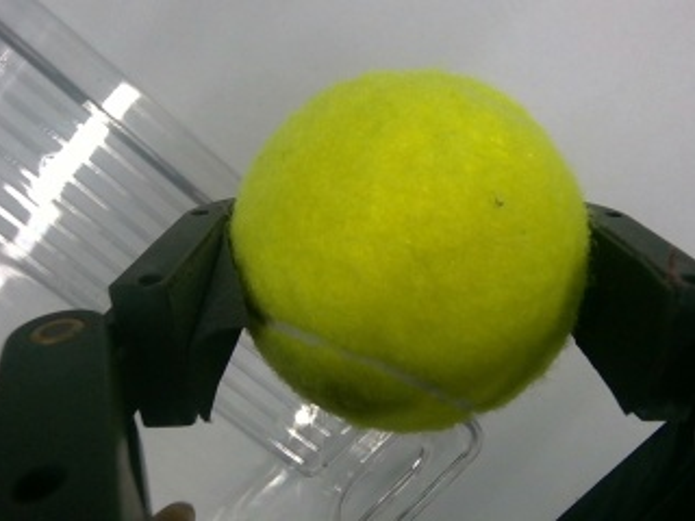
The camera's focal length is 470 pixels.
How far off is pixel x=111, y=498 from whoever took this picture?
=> 0.047 m.
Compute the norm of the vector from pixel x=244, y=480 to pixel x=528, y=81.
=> 0.228 m.
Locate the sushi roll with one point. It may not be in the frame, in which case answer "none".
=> none
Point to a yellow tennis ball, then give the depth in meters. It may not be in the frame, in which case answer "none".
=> x=409, y=246, 0.073 m
